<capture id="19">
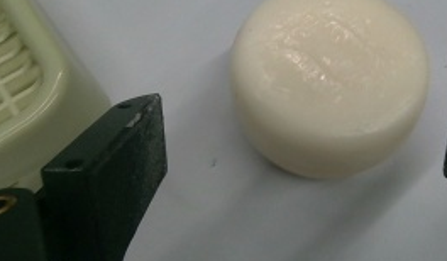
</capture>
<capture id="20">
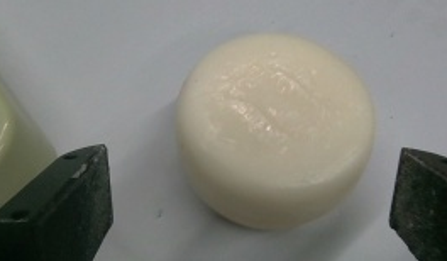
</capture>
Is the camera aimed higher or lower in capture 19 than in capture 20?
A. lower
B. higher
A
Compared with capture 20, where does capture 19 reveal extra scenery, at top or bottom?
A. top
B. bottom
B
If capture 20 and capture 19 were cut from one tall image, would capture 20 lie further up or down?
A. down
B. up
B
